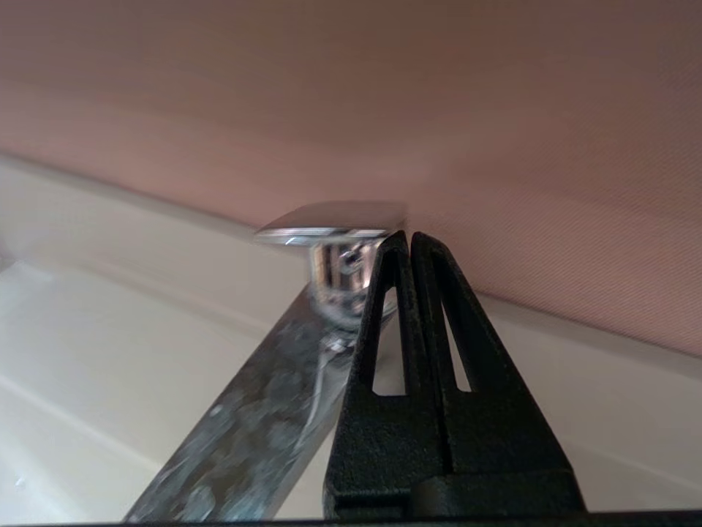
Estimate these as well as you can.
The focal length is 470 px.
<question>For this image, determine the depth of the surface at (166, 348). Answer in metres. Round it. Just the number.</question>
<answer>0.35</answer>
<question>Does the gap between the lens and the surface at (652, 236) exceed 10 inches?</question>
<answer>Nope</answer>
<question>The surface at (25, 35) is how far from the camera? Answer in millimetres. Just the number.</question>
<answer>308</answer>
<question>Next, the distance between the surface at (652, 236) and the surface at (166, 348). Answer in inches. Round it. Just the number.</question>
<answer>12</answer>
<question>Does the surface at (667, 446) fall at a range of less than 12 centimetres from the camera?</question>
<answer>Nope</answer>
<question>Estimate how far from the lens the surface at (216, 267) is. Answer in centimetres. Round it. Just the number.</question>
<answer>32</answer>
